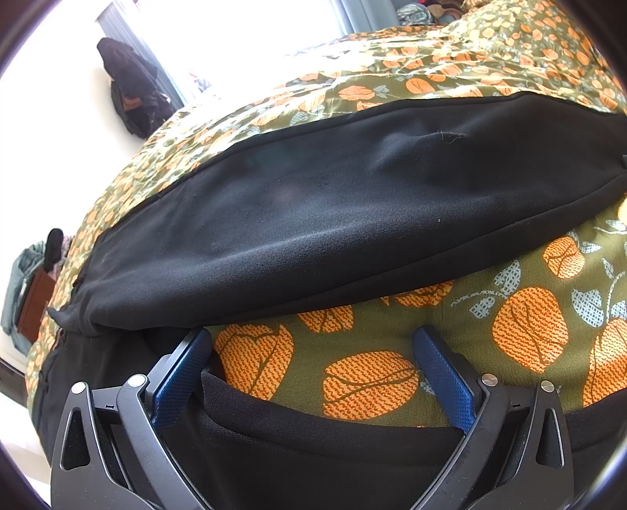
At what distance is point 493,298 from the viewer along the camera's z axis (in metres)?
0.07

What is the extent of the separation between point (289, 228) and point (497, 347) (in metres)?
0.12

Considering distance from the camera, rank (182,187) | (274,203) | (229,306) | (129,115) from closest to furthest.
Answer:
(229,306) → (274,203) → (182,187) → (129,115)

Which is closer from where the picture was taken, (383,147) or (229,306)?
(229,306)

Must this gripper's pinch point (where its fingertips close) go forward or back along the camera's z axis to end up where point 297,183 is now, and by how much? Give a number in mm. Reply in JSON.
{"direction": "forward", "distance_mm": 35}

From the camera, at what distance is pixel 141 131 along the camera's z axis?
5.540 ft

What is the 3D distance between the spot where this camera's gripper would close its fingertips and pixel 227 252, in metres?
0.06

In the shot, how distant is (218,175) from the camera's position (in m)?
0.21

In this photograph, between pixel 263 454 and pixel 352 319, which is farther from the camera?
pixel 352 319

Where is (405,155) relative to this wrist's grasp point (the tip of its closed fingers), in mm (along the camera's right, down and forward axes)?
(63, -103, 10)

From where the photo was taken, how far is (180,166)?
0.29 meters

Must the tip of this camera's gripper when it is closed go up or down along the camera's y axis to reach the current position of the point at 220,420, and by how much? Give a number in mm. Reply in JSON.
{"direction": "down", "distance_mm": 31}

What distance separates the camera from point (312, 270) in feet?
0.31

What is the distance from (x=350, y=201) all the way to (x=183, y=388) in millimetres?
126

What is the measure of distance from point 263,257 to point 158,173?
380 mm

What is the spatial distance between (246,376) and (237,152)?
209 mm

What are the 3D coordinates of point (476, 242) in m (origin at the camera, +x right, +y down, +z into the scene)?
(0.069, -0.007, 0.084)

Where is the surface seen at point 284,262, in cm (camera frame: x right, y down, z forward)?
(-1.0, 0.1, 9.7)

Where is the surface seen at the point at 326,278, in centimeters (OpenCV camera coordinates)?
(0.6, 0.7, 9.3)

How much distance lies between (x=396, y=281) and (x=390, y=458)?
6.8 cm

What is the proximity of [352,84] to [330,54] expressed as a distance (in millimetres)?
610

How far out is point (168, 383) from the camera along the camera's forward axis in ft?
0.21

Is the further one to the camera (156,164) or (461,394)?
(156,164)

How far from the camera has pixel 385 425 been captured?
0.07 meters

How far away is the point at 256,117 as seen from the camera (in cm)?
27.9

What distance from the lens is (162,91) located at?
5.264 ft

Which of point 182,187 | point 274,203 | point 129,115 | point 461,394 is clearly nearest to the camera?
point 461,394
